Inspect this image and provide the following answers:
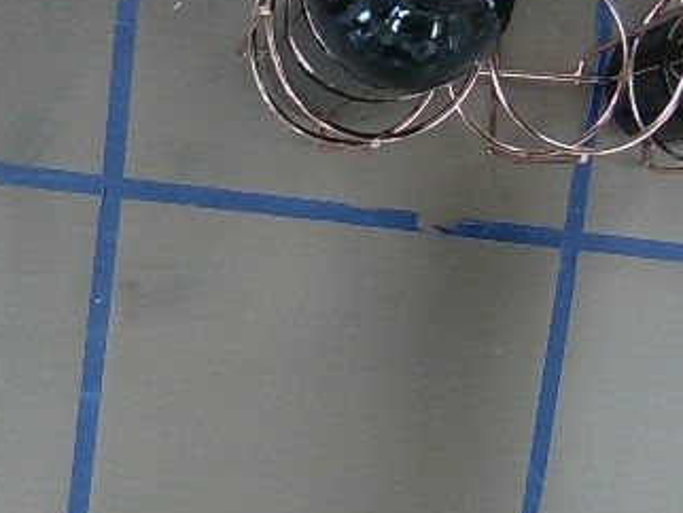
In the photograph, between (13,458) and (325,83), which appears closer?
(325,83)

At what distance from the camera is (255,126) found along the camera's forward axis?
0.48m

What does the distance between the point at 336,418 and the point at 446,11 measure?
0.829 feet

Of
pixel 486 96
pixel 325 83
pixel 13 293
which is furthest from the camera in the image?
pixel 486 96

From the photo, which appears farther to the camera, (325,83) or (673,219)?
(673,219)

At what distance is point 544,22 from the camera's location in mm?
505

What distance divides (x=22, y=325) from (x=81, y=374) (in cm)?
3.7

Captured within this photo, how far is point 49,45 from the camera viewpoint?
0.46m

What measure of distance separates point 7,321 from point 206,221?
0.11 m

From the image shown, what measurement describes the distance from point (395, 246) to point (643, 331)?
0.477ft

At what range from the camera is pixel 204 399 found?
490mm

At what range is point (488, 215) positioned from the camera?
20.03 inches

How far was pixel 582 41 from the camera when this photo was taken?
51.0cm

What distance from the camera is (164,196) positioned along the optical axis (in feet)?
1.57

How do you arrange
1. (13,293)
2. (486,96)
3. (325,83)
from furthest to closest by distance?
(486,96) → (13,293) → (325,83)

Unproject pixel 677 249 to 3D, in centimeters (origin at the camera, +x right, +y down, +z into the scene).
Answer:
(18.0, -0.4, 52.9)

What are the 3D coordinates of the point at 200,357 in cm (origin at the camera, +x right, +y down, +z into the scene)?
(-7.1, 5.1, 48.8)

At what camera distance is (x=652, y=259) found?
1.729 feet

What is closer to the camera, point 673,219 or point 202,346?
point 202,346

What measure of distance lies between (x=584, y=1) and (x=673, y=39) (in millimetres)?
93

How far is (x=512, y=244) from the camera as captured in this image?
51.2cm

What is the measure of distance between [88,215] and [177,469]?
0.443ft

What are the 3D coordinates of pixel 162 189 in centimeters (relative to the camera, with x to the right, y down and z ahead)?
(-8.7, -3.2, 47.8)
